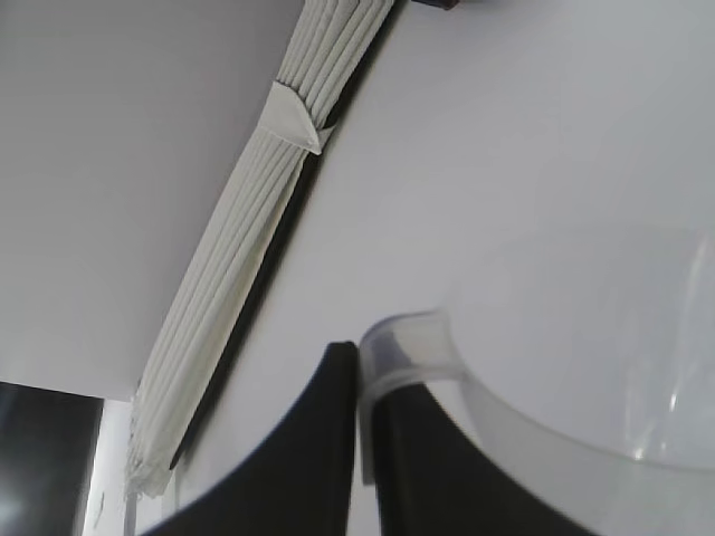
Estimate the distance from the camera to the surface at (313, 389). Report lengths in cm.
9.8

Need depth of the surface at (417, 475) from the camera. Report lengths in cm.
7.4

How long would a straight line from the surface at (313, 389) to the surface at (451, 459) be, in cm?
2.9

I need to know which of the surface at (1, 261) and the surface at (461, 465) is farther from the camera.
surface at (1, 261)

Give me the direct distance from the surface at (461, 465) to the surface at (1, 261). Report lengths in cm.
76.2

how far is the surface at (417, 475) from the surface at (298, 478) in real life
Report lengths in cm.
1.5

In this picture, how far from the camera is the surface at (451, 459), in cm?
7.8

